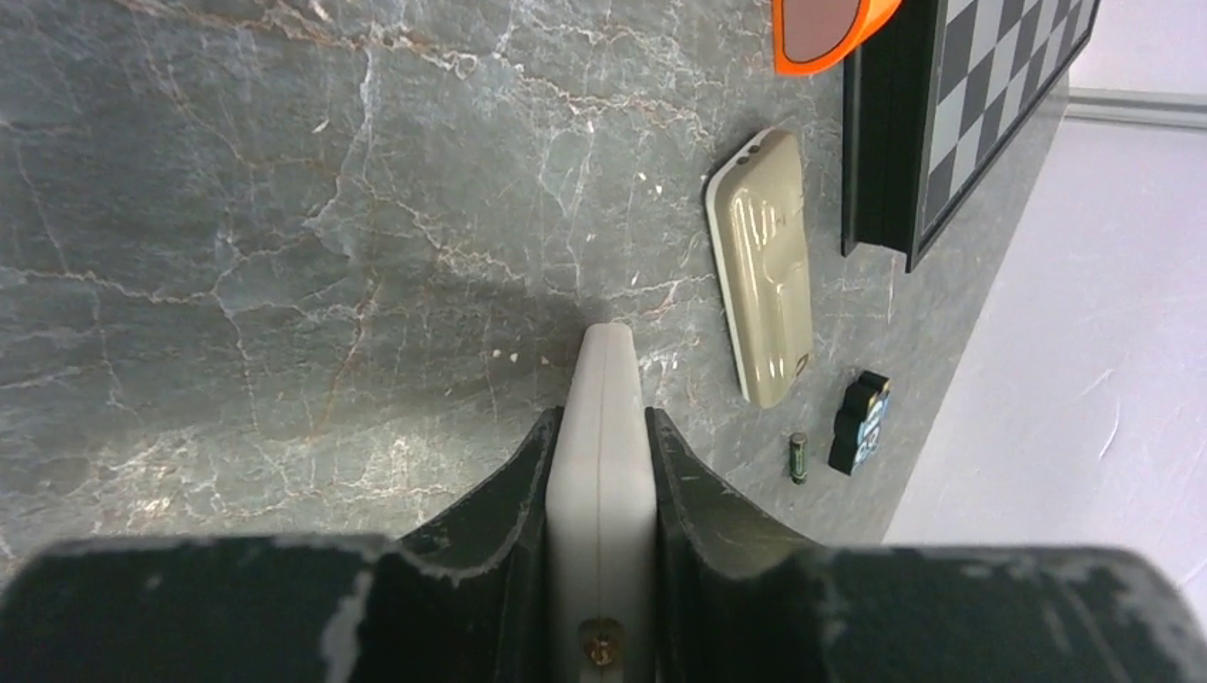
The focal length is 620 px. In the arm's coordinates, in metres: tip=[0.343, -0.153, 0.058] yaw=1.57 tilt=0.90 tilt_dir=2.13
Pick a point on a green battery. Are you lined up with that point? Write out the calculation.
Green battery: pixel (797, 440)
Going straight down, the gripper lands at: (482, 357)
Gap right in the picture ≈ 0.225 m
Gap up in the picture ≈ -0.145 m
Picture right, in the arm's axes = (cos(yaw), sin(yaw)) = (cos(1.57), sin(1.57)) = (0.001, 1.000)
Picture up, in the arm's axes = (-sin(yaw), cos(yaw)) = (-1.000, 0.001)
Move = gap right × picture right + gap up × picture up = 0.225 × (0.001, 1.000) + (-0.145) × (-1.000, 0.001) = (0.145, 0.225) m
Target = tip + move = (0.343, -0.153) + (0.145, 0.225) = (0.488, 0.072) m
Distance to move = √(0.145² + 0.225²) = 0.268 m
Lined up (within 0.02 m)? 0.268 ≥ 0.02, so no
